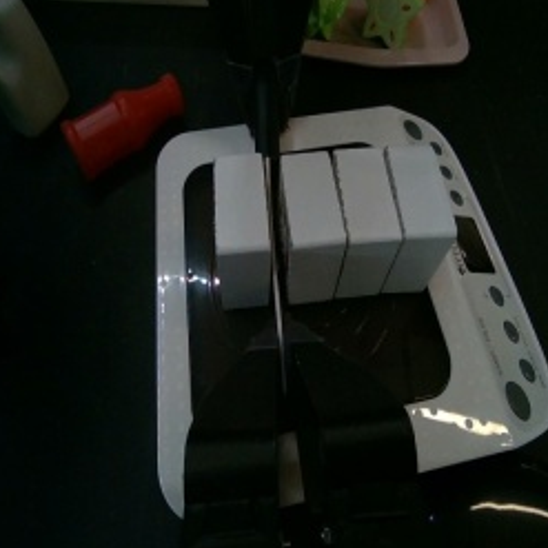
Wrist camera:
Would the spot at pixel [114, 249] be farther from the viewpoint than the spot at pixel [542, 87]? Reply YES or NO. NO
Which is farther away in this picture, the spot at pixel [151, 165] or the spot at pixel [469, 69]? The spot at pixel [469, 69]
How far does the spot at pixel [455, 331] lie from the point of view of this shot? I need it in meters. 0.147 m
